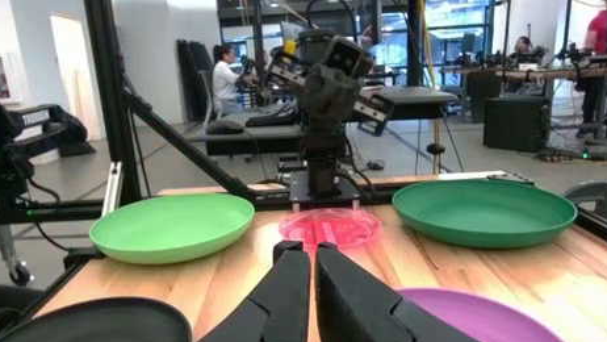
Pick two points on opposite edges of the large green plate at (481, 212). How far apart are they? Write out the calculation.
Physical size ≈ 23.3 cm
Edges: (398, 214), (576, 214)
Size in the image = 576 - 398 = 178 px
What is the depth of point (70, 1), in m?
5.60
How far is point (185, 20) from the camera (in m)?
5.39
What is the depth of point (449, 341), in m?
0.06
